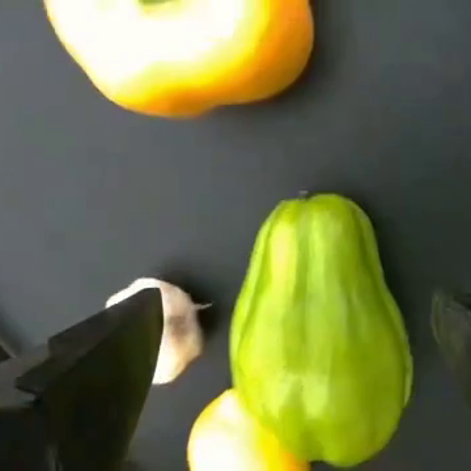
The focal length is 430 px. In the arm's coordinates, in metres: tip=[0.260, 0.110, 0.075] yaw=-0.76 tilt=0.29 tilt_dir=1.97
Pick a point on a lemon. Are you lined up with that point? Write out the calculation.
Lemon: at (226, 438)
Where the gripper would land: (317, 269)
Error right in the picture ≈ -0.037 m
Error up in the picture ≈ -0.081 m
Picture right, in the arm's axes = (cos(yaw), sin(yaw)) = (cos(-0.76), sin(-0.76)) = (0.725, -0.689)
Picture up, in the arm's axes = (-sin(yaw), cos(yaw)) = (0.689, 0.725)
Move = error right × picture right + error up × picture up = -0.037 × (0.725, -0.689) + (-0.081) × (0.689, 0.725) = (-0.083, -0.033) m
New position = tip + move = (0.260, 0.110) + (-0.083, -0.033) = (0.177, 0.077) m
Length of the move = √((-0.083)² + (-0.033)²) = 0.089 m
Lined up (within 0.02 m)? 0.089 ≥ 0.02, so no
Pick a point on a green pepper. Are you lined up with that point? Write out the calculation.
Green pepper: at (319, 326)
Where the gripper would land: (317, 269)
Error right in the picture ≈ 0.002 m
Error up in the picture ≈ -0.018 m
Picture right, in the arm's axes = (cos(yaw), sin(yaw)) = (cos(-0.76), sin(-0.76)) = (0.725, -0.689)
Picture up, in the arm's axes = (-sin(yaw), cos(yaw)) = (0.689, 0.725)
Move = error right × picture right + error up × picture up = 0.002 × (0.725, -0.689) + (-0.018) × (0.689, 0.725) = (-0.011, -0.014) m
New position = tip + move = (0.260, 0.110) + (-0.011, -0.014) = (0.249, 0.096) m
Length of the move = √((-0.011)² + (-0.014)²) = 0.018 m
Lined up (within 0.02 m)? 0.018 < 0.02, so yes
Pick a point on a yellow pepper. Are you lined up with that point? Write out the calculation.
Yellow pepper: at (183, 47)
Where the gripper would land: (317, 269)
Error right in the picture ≈ -0.033 m
Error up in the picture ≈ 0.068 m
Picture right, in the arm's axes = (cos(yaw), sin(yaw)) = (cos(-0.76), sin(-0.76)) = (0.725, -0.689)
Picture up, in the arm's axes = (-sin(yaw), cos(yaw)) = (0.689, 0.725)
Move = error right × picture right + error up × picture up = -0.033 × (0.725, -0.689) + 0.068 × (0.689, 0.725) = (0.023, 0.072) m
New position = tip + move = (0.260, 0.110) + (0.023, 0.072) = (0.283, 0.182) m
Length of the move = √(0.023² + 0.072²) = 0.076 m
Lined up (within 0.02 m)? 0.076 ≥ 0.02, so no
